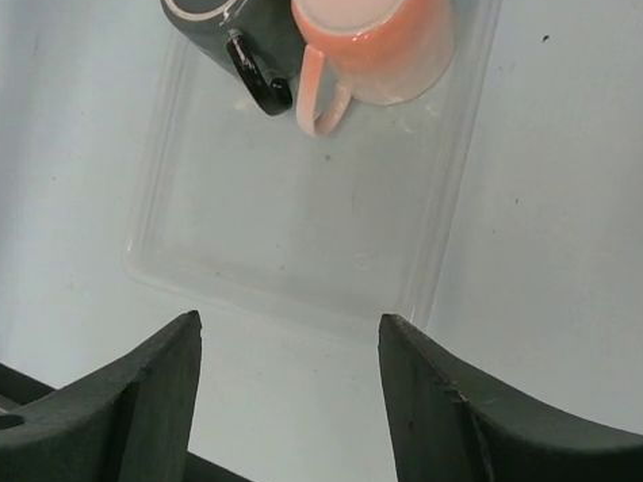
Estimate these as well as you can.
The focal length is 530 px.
* **depth to the spot at pixel (616, 56):** 12.8 inches
* **point-to-point distance the spot at pixel (240, 33)–the spot at pixel (616, 56):** 8.9 inches
* **the spot at pixel (428, 442) depth estimate:** 3.8 inches
* **sensor-to-spot at pixel (240, 33) distance:** 13.2 inches
* **estimated depth of the spot at pixel (150, 326):** 17.1 inches
* **relative depth the spot at pixel (88, 364) wrt the spot at pixel (314, 230):** 2.8 inches
* **measured depth of the spot at pixel (563, 168):** 13.0 inches
